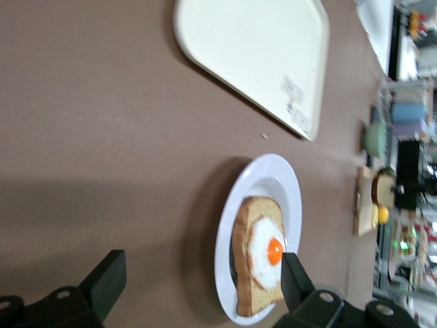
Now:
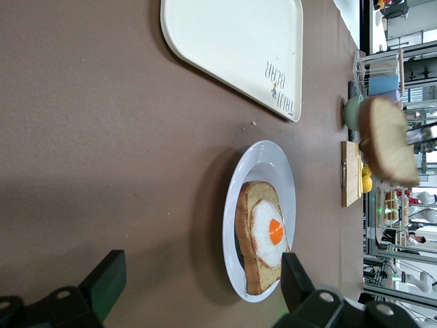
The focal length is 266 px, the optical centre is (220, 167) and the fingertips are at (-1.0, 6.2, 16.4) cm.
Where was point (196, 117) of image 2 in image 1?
[202, 122]
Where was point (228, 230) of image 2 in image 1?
[223, 243]
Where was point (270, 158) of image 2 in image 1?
[277, 173]
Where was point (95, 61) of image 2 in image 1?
[101, 54]
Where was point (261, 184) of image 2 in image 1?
[266, 200]
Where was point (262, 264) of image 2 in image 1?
[256, 285]
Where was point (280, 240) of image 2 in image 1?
[279, 262]
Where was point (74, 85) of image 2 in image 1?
[75, 75]
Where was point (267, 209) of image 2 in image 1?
[268, 227]
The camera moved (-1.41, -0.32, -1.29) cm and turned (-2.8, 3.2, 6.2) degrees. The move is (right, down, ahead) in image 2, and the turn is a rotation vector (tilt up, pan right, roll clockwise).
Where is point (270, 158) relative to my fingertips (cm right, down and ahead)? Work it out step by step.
Match in image 1: (277, 173)
Lens distortion: small
With the camera's turn undone = (277, 173) rotated by (2.8, -3.2, -6.2) degrees = (261, 155)
Disparity in x = 261 - 270 = -9 px, too small to triangulate
Depth: about 38.5 cm
Right of the camera = (x - centre x) * depth / focal length = (270 - 220) * 38.5 / 266 = 7.2 cm
Down from the camera = (y - centre y) * depth / focal length = (158 - 167) * 38.5 / 266 = -1.3 cm
Offset = (right, down, depth) - fingertips = (7.2, -1.3, 38.5) - (-1.0, 6.2, 16.4) = (8.2, -7.5, 22.1) cm
Between the fingers? no
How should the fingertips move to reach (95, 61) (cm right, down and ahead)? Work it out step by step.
Match in image 1: (101, 54)
Lens distortion: small
With the camera's turn undone = (101, 54) rotated by (2.8, -3.2, -6.2) degrees = (67, 50)
Disparity in x = 67 - 95 = -28 px
Pixels from centre = 67 - 220 = -153 px
Depth = (focal length * move right - pixels from centre * move ahead) / disparity = (266 * (-1.41) - (-153) * (-1.29)) / (-28) = (-375.06 - 197.37) / (-28) = -572.43 / (-28) = 20.4 cm
Right of the camera = (x - centre x) * depth / focal length = (95 - 220) * 20.4 / 266 = -9.6 cm
Down from the camera = (y - centre y) * depth / focal length = (61 - 167) * 20.4 / 266 = -8.1 cm
Offset = (right, down, depth) - fingertips = (-9.6, -8.1, 20.4) - (-1.0, 6.2, 16.4) = (-8.6, -14.3, 4.0) cm
Between the fingers? no
